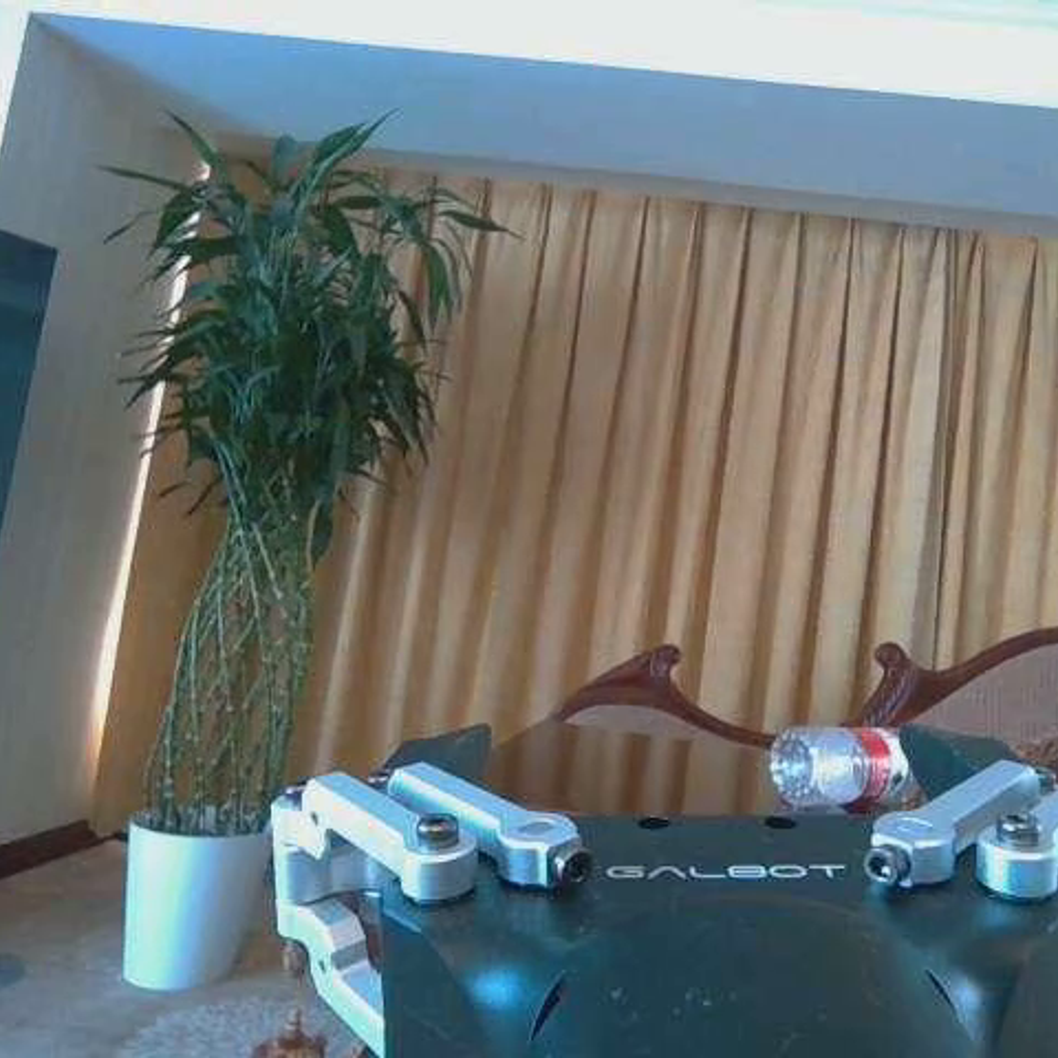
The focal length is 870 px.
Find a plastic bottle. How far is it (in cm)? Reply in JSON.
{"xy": [823, 765], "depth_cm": 69.7}
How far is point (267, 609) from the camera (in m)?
2.10
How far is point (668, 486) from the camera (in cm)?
276.2
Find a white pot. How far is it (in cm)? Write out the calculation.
Location: (192, 887)
Opposite edges: (185, 985), (200, 838)
Apparent size = sqrt((200 - 185)**2 + (985 - 838)**2) = 148 px
Physical size ~ 33.1 cm
Depth = focal length * physical size / apparent size = 870 * 33.1 / 148 = 194.6 cm
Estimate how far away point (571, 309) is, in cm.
282.6
